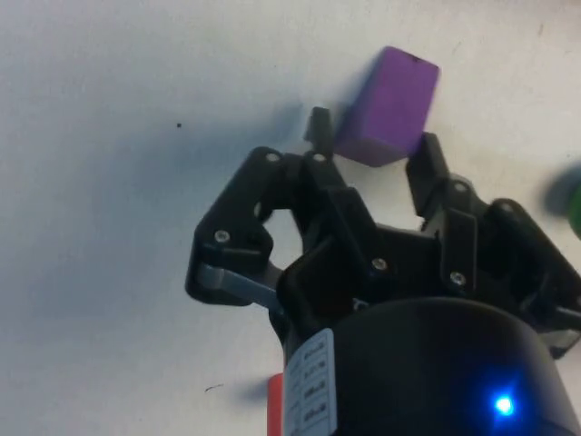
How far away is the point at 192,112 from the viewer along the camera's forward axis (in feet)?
0.822

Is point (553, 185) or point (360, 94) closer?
point (360, 94)

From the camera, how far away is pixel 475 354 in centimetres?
10.9

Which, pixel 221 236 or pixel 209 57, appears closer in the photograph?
pixel 221 236

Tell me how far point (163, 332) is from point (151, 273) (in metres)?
0.056

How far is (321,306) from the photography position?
0.135 meters

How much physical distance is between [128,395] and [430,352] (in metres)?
0.343

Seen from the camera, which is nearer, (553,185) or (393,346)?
(393,346)

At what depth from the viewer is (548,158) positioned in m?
0.278

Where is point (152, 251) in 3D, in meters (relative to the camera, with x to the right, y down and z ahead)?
(-0.078, 0.013, 0.308)

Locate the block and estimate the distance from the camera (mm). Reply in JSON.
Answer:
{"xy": [388, 104], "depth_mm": 230}

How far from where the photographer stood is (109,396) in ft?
1.324

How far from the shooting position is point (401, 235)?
6.31 inches

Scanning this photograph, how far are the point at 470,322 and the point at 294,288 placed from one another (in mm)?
44

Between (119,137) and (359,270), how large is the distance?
16.3 cm

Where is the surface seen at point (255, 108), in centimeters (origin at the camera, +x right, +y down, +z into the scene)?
(-1.7, -5.4, 25.1)

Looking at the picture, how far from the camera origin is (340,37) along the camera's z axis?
0.230 meters

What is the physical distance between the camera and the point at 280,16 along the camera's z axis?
22.4 centimetres
